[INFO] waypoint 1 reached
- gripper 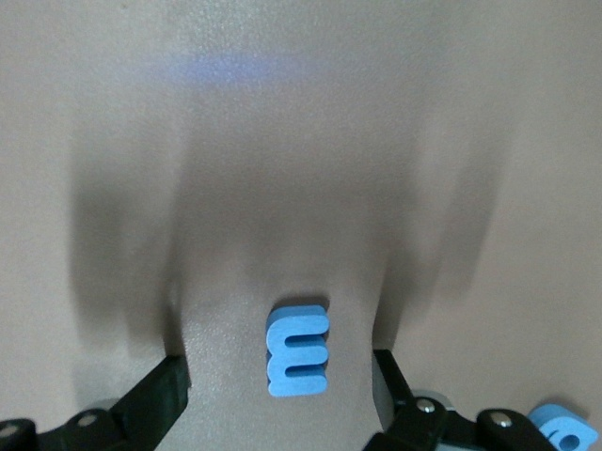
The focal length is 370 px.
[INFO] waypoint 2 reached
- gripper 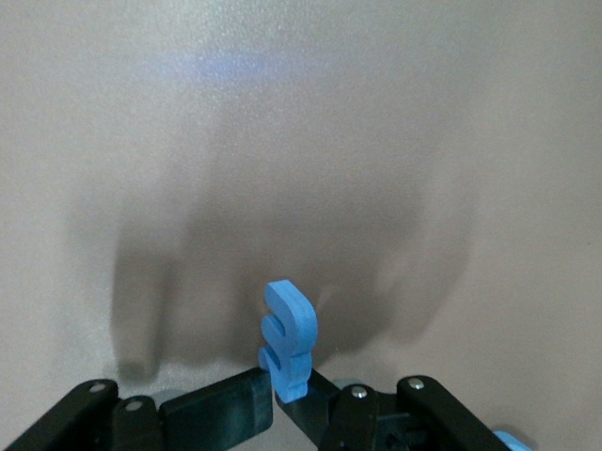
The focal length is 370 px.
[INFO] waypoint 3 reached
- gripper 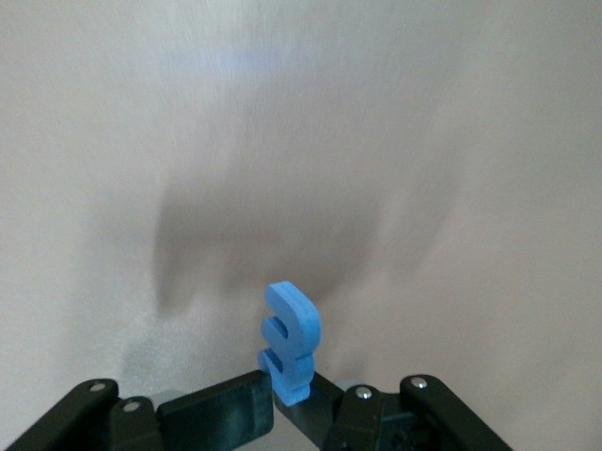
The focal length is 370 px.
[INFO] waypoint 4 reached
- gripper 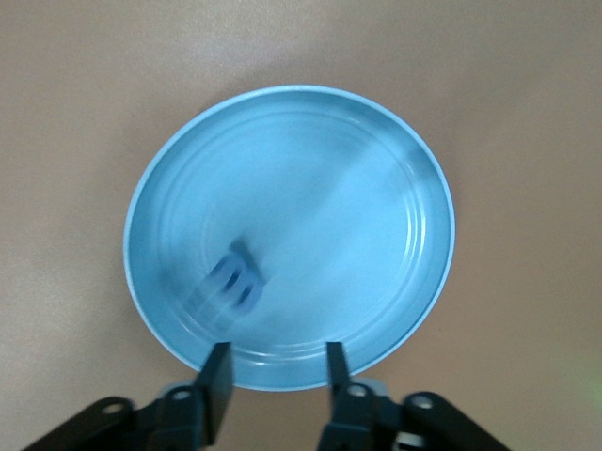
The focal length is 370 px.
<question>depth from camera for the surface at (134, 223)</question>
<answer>7.7 inches</answer>
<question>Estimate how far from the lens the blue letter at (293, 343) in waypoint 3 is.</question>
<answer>4.9 inches</answer>
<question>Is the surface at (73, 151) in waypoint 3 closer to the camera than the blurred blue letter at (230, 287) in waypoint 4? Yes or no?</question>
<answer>yes</answer>
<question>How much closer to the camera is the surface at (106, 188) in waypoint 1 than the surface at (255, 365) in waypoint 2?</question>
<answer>1.0 inches</answer>
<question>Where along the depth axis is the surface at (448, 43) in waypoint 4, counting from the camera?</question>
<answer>8.3 inches</answer>
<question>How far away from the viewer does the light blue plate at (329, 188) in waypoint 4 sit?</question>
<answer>8.9 inches</answer>
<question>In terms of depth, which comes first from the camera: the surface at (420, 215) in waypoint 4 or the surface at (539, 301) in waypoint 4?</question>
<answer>the surface at (420, 215) in waypoint 4</answer>
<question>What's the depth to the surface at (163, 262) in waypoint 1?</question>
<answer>5.1 inches</answer>
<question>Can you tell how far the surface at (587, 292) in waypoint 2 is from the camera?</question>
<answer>6.4 inches</answer>
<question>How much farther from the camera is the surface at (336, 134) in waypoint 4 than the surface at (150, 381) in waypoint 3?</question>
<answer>1.3 inches</answer>
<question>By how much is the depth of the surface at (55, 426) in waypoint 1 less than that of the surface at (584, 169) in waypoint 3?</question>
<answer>1.9 inches</answer>
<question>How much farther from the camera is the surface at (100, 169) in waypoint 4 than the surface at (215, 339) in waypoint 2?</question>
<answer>2.5 inches</answer>
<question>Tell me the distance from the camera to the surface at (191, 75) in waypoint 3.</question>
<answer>6.0 inches</answer>
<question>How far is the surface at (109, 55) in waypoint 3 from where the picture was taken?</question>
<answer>5.7 inches</answer>
